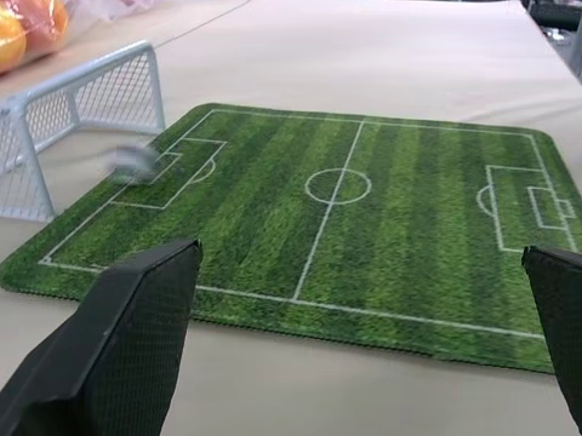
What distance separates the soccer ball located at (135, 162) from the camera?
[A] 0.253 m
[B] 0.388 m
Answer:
A
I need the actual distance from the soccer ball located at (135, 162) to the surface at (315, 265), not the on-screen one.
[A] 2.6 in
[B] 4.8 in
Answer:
B
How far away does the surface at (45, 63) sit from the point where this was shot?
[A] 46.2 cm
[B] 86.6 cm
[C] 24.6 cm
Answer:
A
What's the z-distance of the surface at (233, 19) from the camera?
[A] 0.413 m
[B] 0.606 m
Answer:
B
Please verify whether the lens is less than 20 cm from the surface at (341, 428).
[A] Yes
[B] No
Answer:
A
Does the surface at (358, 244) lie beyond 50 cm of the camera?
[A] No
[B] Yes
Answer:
A
